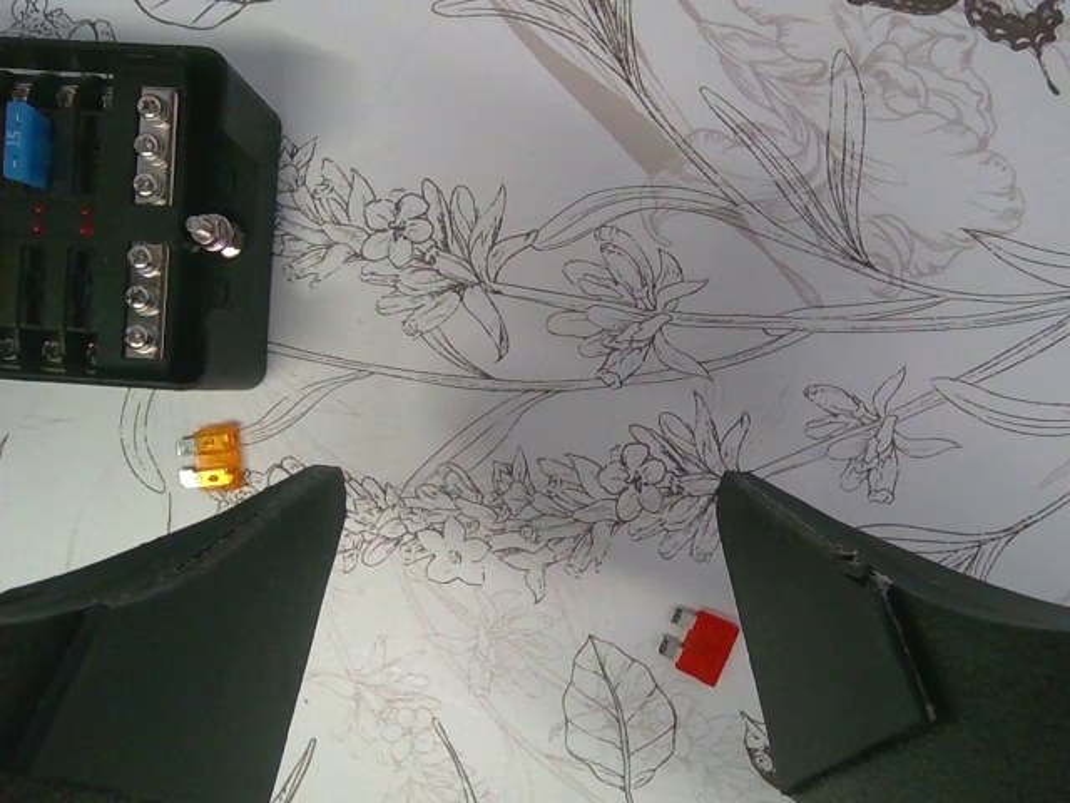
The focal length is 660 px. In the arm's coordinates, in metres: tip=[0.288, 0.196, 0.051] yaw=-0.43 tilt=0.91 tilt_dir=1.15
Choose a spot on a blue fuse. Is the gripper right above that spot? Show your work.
Blue fuse: pixel (27, 129)
Spot straight below the gripper: (523, 472)
Offset right in the image ≈ -0.122 m
Offset up in the image ≈ 0.088 m
Image right, in the arm's axes = (cos(yaw), sin(yaw)) = (cos(-0.43), sin(-0.43)) = (0.909, -0.417)
Image up, in the arm's axes = (-sin(yaw), cos(yaw)) = (0.417, 0.909)
Move = offset right × image right + offset up × image up = -0.122 × (0.909, -0.417) + 0.088 × (0.417, 0.909) = (-0.074, 0.131) m
Target = tip + move = (0.288, 0.196) + (-0.074, 0.131) = (0.214, 0.327) m
Distance to move = √((-0.074)² + 0.131²) = 0.150 m
Lined up (within 0.02 m)? 0.150 ≥ 0.02, so no
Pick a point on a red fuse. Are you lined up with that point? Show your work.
Red fuse: pixel (699, 656)
Spot straight below the gripper: (523, 472)
Offset right in the image ≈ 0.051 m
Offset up in the image ≈ -0.054 m
Image right, in the arm's axes = (cos(yaw), sin(yaw)) = (cos(-0.43), sin(-0.43)) = (0.909, -0.417)
Image up, in the arm's axes = (-sin(yaw), cos(yaw)) = (0.417, 0.909)
Move = offset right × image right + offset up × image up = 0.051 × (0.909, -0.417) + (-0.054) × (0.417, 0.909) = (0.024, -0.070) m
Target = tip + move = (0.288, 0.196) + (0.024, -0.070) = (0.312, 0.126) m
Distance to move = √(0.024² + (-0.070)²) = 0.074 m
Lined up (within 0.02 m)? 0.074 ≥ 0.02, so no
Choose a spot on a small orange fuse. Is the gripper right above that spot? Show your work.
Small orange fuse: pixel (218, 469)
Spot straight below the gripper: (523, 472)
Offset right in the image ≈ -0.089 m
Offset up in the image ≈ 0.001 m
Image right, in the arm's axes = (cos(yaw), sin(yaw)) = (cos(-0.43), sin(-0.43)) = (0.909, -0.417)
Image up, in the arm's axes = (-sin(yaw), cos(yaw)) = (0.417, 0.909)
Move = offset right × image right + offset up × image up = -0.089 × (0.909, -0.417) + 0.001 × (0.417, 0.909) = (-0.080, 0.038) m
Target = tip + move = (0.288, 0.196) + (-0.080, 0.038) = (0.208, 0.234) m
Distance to move = √((-0.080)² + 0.038²) = 0.089 m
Lined up (within 0.02 m)? 0.089 ≥ 0.02, so no
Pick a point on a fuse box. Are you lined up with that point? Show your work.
Fuse box: pixel (142, 146)
Spot straight below the gripper: (523, 472)
Offset right in the image ≈ -0.097 m
Offset up in the image ≈ 0.086 m
Image right, in the arm's axes = (cos(yaw), sin(yaw)) = (cos(-0.43), sin(-0.43)) = (0.909, -0.417)
Image up, in the arm's axes = (-sin(yaw), cos(yaw)) = (0.417, 0.909)
Move = offset right × image right + offset up × image up = -0.097 × (0.909, -0.417) + 0.086 × (0.417, 0.909) = (-0.052, 0.119) m
Target = tip + move = (0.288, 0.196) + (-0.052, 0.119) = (0.236, 0.315) m
Distance to move = √((-0.052)² + 0.119²) = 0.130 m
Lined up (within 0.02 m)? 0.130 ≥ 0.02, so no
